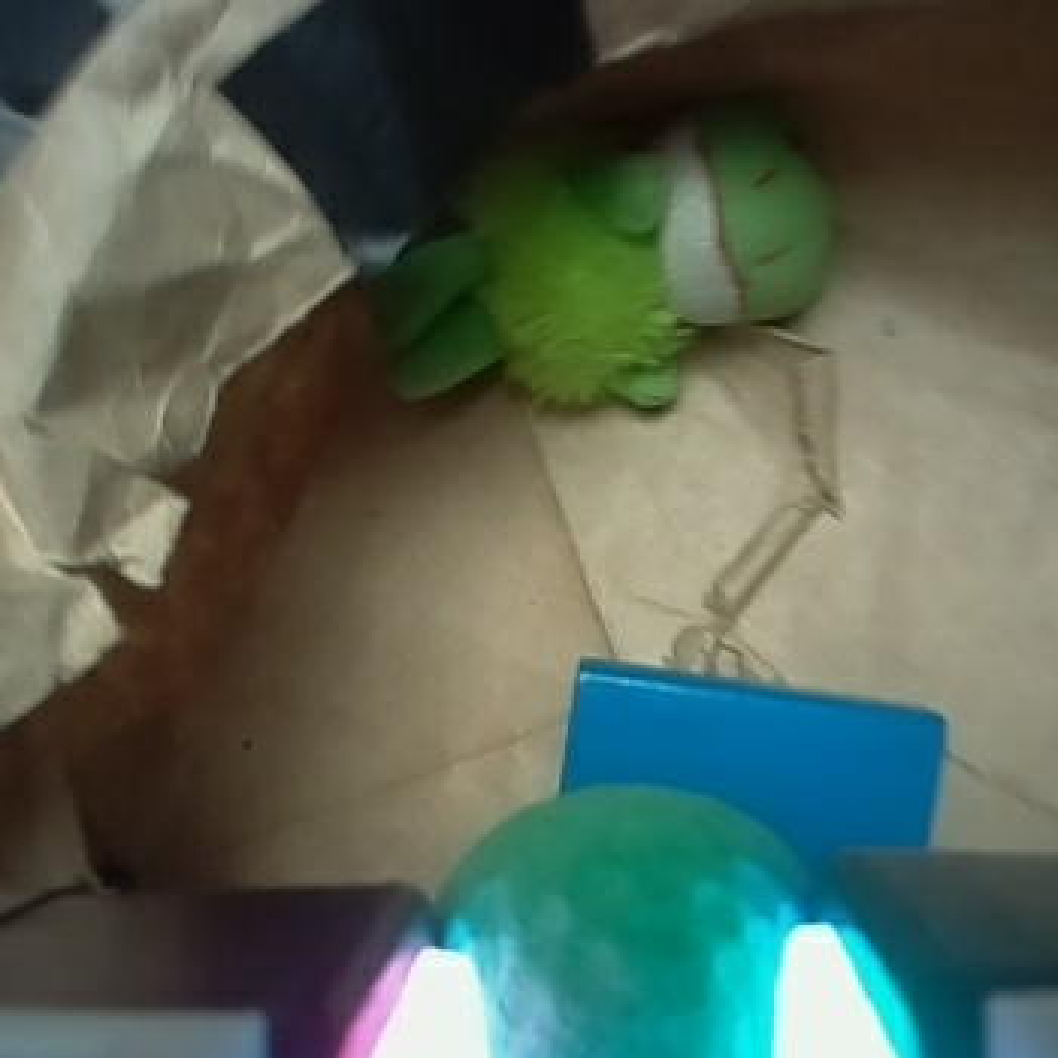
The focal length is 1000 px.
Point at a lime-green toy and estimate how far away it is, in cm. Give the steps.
Pixel: (590, 261)
Opposite edges: (384, 326), (832, 224)
Size in pixels = √((832 - 384)² + (326 - 224)²) = 459 px
Actual size ≈ 7.6 cm
Depth = focal length · actual size / size in pixels = 1000 · 7.6 / 459 = 16.6 cm
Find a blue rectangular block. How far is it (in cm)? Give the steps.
Pixel: (841, 775)
Opposite edges: (570, 742), (934, 798)
Size in pixels = √((934 - 570)² + (798 - 742)²) = 368 px
Actual size ≈ 6.1 cm
Depth = focal length · actual size / size in pixels = 1000 · 6.1 / 368 = 16.6 cm
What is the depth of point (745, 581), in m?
0.184
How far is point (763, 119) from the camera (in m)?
0.153
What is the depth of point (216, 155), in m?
0.102
